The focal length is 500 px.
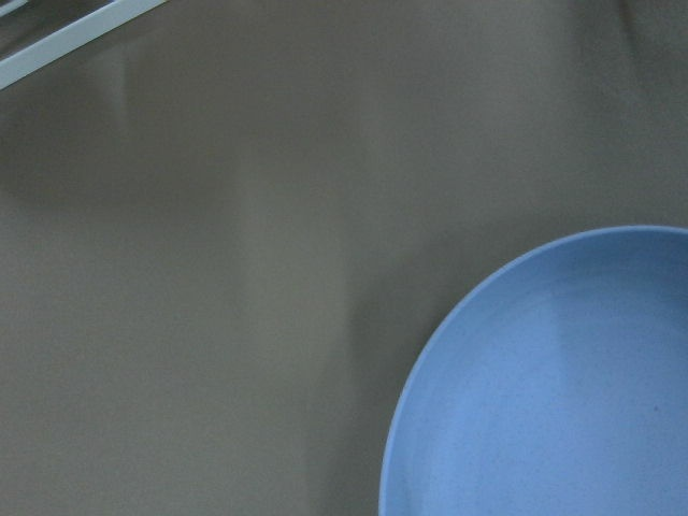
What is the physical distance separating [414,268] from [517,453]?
92mm

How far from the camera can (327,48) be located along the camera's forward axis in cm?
25.2

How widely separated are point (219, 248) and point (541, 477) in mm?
175

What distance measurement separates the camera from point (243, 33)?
0.25 metres

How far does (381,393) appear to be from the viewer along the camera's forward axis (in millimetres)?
224

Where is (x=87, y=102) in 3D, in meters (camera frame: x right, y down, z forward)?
(-0.126, -0.078, 0.245)

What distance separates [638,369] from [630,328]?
18mm

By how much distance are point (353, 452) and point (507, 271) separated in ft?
0.34

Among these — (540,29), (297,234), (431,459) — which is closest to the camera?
(431,459)

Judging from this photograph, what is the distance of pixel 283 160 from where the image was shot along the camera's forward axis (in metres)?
0.24

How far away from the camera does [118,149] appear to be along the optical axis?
0.790ft

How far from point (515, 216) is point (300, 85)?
0.404 ft

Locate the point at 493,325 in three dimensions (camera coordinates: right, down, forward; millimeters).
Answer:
(66, 28, 220)

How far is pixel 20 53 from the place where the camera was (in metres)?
0.24

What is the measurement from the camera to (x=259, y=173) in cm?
24.0

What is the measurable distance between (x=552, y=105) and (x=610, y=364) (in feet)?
0.42

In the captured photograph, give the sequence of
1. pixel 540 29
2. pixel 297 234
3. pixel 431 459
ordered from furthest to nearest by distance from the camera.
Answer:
pixel 540 29, pixel 297 234, pixel 431 459

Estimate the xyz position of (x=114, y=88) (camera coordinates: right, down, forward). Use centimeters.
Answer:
(-11.3, -8.5, 24.6)

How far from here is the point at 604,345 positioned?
22.5 centimetres

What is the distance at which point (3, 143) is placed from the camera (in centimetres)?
24.0

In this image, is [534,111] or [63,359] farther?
[534,111]

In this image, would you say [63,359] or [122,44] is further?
[122,44]
